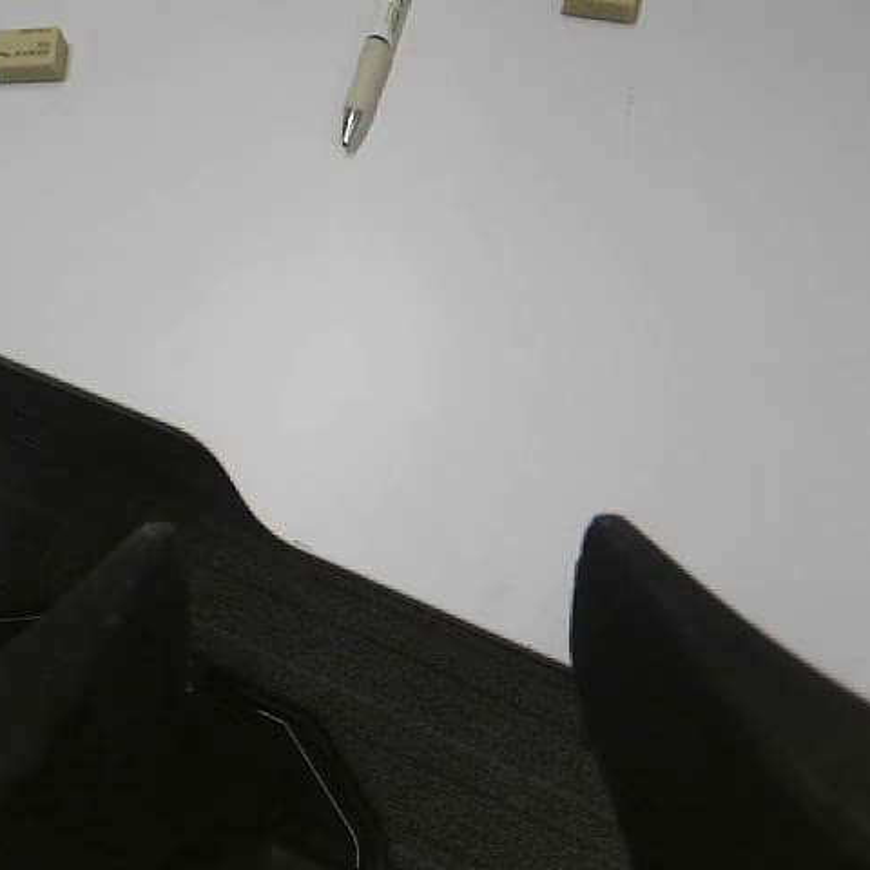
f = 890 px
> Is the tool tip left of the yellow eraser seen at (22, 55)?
No.
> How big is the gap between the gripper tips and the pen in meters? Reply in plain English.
That's about 0.324m.
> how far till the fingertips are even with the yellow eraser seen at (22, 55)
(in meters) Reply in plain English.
About 0.332m along the axis.
